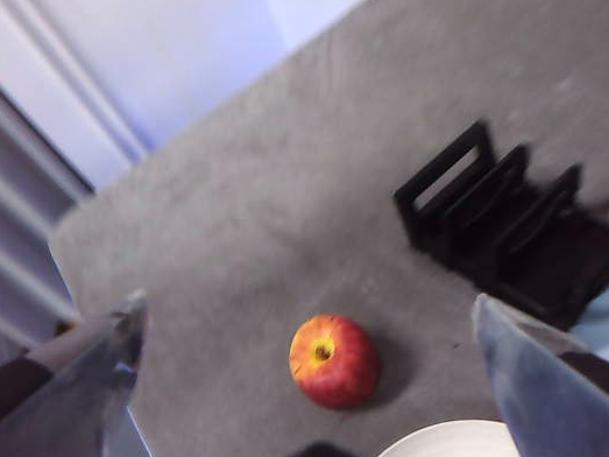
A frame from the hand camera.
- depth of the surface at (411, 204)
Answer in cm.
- 47.1 cm
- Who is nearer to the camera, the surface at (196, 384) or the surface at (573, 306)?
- the surface at (573, 306)
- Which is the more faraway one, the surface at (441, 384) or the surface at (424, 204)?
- the surface at (424, 204)
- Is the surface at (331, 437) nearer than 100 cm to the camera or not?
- yes
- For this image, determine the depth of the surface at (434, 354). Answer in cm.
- 44.2 cm
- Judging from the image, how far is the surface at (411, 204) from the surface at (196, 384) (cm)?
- 26.4 cm
